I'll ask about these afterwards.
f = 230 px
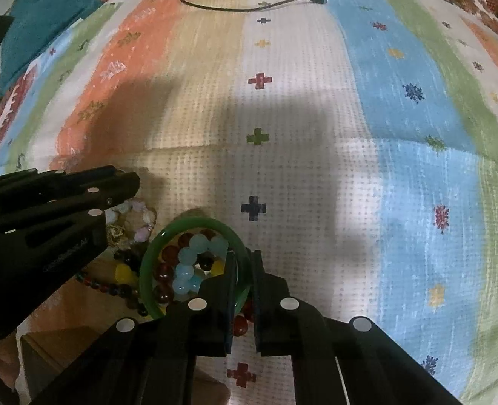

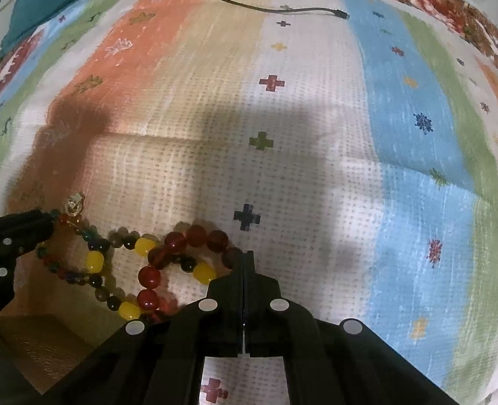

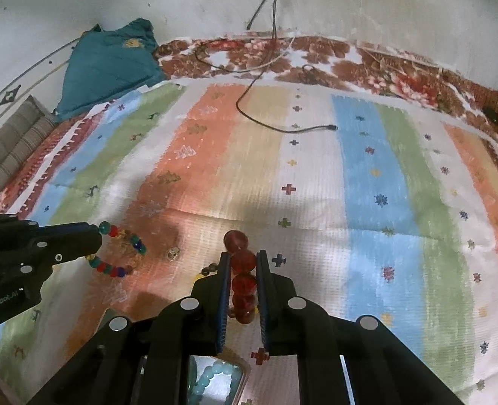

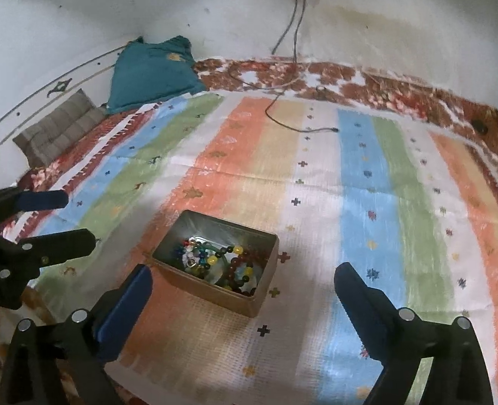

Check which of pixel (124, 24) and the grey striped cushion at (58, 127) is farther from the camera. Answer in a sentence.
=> Pixel (124, 24) is the more distant one.
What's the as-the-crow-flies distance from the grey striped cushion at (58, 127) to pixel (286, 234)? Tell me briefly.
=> About 87.5 centimetres.
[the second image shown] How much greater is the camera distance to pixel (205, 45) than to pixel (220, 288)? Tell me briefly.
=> Just about 10.0 centimetres.
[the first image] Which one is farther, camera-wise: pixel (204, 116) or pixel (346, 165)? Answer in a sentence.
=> I'd go with pixel (204, 116).
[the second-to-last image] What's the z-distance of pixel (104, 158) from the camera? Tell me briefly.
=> Estimated at 40.7 centimetres.
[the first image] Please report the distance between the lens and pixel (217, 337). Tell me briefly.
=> Around 6.5 centimetres.
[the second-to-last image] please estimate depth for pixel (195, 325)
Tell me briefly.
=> Close to 7.0 centimetres.
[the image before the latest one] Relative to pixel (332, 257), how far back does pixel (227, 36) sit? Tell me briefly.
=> 48.9 centimetres more distance.
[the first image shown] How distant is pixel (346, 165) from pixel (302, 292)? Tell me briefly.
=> About 8.6 centimetres.
